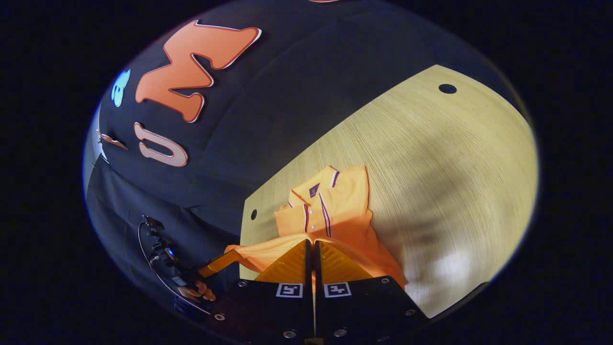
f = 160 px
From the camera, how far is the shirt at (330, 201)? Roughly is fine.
Approximately 34 cm

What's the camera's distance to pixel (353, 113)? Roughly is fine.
Approximately 44 cm

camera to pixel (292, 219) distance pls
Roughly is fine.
Approximately 41 cm

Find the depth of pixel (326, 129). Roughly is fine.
Approximately 46 cm

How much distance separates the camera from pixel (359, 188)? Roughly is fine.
Approximately 30 cm

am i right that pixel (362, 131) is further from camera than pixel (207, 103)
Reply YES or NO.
YES

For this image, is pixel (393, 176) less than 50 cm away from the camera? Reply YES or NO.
YES

